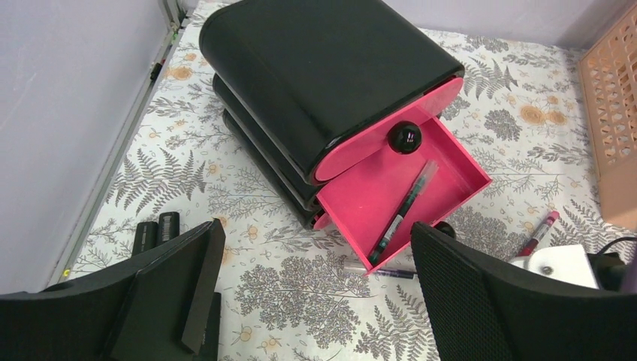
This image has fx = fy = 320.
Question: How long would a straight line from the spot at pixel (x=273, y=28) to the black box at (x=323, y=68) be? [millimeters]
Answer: approximately 68 millimetres

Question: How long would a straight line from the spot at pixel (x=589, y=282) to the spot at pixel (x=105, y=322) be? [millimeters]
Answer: approximately 234 millimetres

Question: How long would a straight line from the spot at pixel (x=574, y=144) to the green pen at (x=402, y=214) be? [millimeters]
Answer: approximately 357 millimetres

